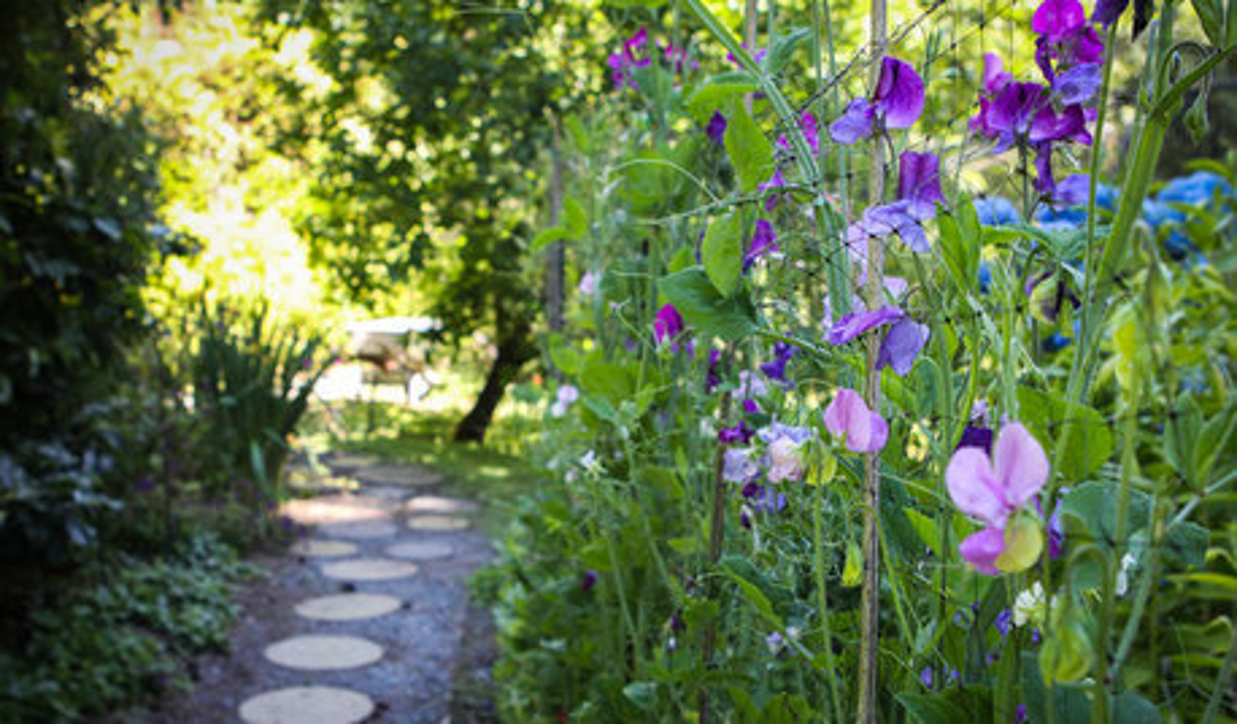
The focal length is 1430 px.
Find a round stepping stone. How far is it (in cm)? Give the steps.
Pixel: (325, 652)
Opposite edges: (266, 652), (382, 652)
Size in the image = 382 − 266 = 116 px
Physical size ≈ 35.8 cm
Depth = focal length × physical size ÷ size in the image = 1430 × 35.8 ÷ 116 = 441.3 cm
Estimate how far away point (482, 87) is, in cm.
456.7
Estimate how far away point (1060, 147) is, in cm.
217.2
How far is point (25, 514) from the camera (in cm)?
371.3
